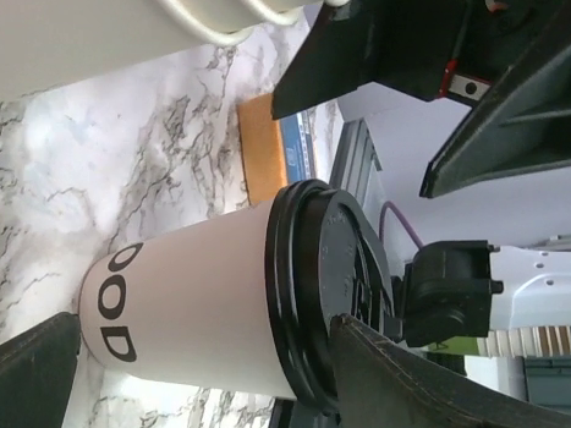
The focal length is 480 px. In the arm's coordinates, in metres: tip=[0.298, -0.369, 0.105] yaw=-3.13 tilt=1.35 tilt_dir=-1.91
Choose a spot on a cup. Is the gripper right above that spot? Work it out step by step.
Cup: at (224, 302)
Where the gripper would land: (28, 344)
Offset right in the picture ≈ 0.017 m
Offset up in the picture ≈ 0.011 m
Picture right, in the arm's axes = (cos(yaw), sin(yaw)) = (cos(-3.13), sin(-3.13)) = (-1.000, -0.012)
Picture up, in the arm's axes = (-sin(yaw), cos(yaw)) = (0.012, -1.000)
Move = offset right * picture right + offset up * picture up = 0.017 * (-1.000, -0.012) + 0.011 * (0.012, -1.000) = (-0.017, -0.011) m
New position = tip + move = (0.298, -0.369) + (-0.017, -0.011) = (0.281, -0.380) m
Distance to move = sqrt((-0.017)^2 + (-0.011)^2) = 0.02025 m
Lined up (within 0.02 m)? 0.02025 >= 0.02, so no
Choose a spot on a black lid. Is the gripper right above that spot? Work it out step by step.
Black lid: at (327, 270)
Where the gripper would land: (28, 344)
Offset right in the picture ≈ 0.028 m
Offset up in the picture ≈ 0.020 m
Picture right, in the arm's axes = (cos(yaw), sin(yaw)) = (cos(-3.13), sin(-3.13)) = (-1.000, -0.012)
Picture up, in the arm's axes = (-sin(yaw), cos(yaw)) = (0.012, -1.000)
Move = offset right * picture right + offset up * picture up = 0.028 * (-1.000, -0.012) + 0.020 * (0.012, -1.000) = (-0.028, -0.020) m
New position = tip + move = (0.298, -0.369) + (-0.028, -0.020) = (0.270, -0.389) m
Distance to move = sqrt((-0.028)^2 + (-0.020)^2) = 0.034 m
Lined up (within 0.02 m)? 0.034 >= 0.02, so no
